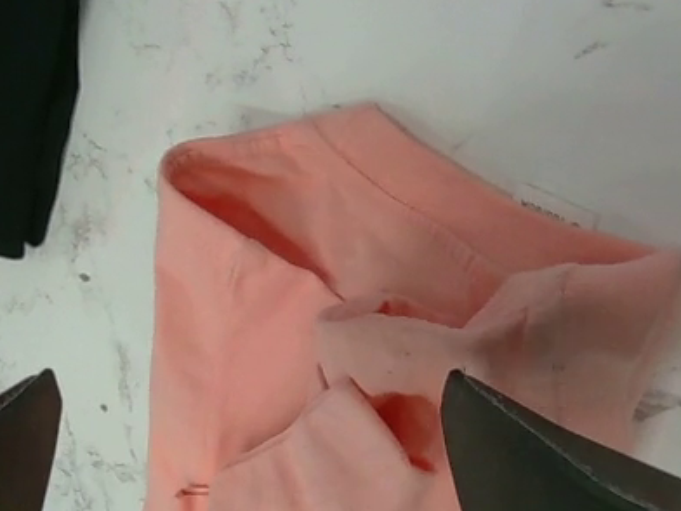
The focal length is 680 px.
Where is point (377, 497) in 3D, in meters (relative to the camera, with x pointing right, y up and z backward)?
(0.011, -0.073, -0.204)

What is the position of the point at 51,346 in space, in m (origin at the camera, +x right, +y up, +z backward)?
(-0.196, -0.062, -0.439)

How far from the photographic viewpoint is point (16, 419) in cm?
11.6

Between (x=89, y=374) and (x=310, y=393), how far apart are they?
7.93 inches

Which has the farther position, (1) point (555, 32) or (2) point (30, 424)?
(1) point (555, 32)

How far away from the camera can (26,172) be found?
41.0cm

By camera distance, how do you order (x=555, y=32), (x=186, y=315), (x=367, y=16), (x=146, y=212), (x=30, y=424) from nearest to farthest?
(x=30, y=424)
(x=555, y=32)
(x=367, y=16)
(x=186, y=315)
(x=146, y=212)

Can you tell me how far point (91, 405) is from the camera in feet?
1.320

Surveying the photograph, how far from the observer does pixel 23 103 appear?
39.0cm

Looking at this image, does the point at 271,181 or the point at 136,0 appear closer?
the point at 271,181

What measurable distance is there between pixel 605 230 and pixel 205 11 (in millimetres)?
208

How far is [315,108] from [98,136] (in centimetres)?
17.6

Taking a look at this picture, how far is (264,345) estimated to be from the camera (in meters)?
0.270

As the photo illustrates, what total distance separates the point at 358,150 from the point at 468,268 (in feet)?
0.198

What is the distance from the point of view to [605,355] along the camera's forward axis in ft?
0.563

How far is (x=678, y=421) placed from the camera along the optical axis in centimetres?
18.6

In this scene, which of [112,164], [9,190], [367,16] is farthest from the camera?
[9,190]

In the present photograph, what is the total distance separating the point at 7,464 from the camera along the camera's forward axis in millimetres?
111

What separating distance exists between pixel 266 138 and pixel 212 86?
6.4 cm

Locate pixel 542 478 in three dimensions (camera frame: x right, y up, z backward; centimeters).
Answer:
(2.9, -3.2, -10.1)

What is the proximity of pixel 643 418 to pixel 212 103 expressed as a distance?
219 millimetres

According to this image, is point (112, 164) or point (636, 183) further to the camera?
point (112, 164)

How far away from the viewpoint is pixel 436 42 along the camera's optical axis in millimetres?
233
